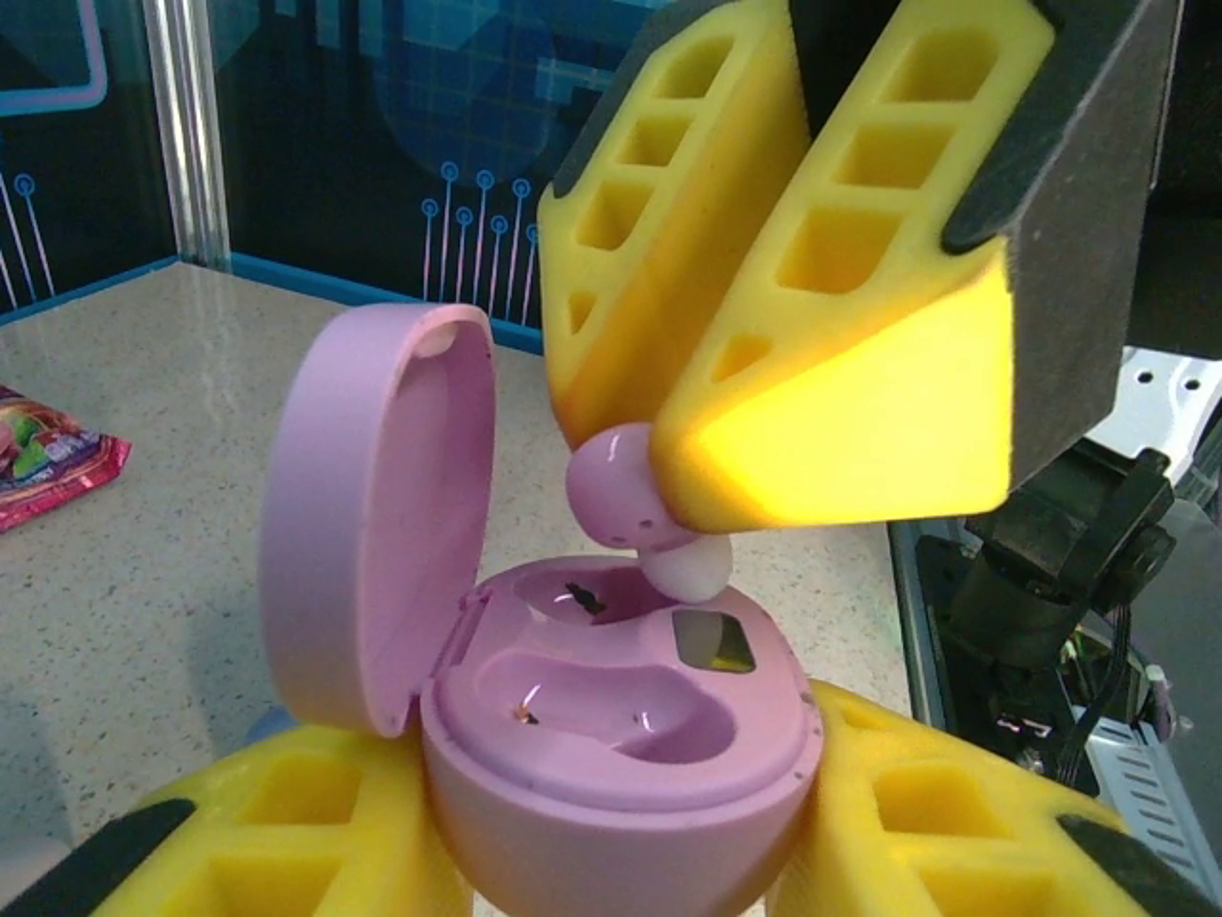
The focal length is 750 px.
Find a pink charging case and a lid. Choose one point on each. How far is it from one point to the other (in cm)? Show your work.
Pink charging case: at (642, 816), depth ≈ 5.6 cm
Lid: at (401, 358), depth ≈ 5.8 cm
Difference across the image ≈ 4.0 cm
Depth difference = 5.8 - 5.6 = 0.2 cm
Straight-line distance = √(difference across the image² + depth difference²) = √(4.0² + 0.2²) = 4.0 cm
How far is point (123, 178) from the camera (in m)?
0.70
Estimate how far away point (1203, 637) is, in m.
0.50
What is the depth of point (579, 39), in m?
0.63
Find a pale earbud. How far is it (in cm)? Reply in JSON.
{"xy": [617, 505], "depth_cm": 8.1}
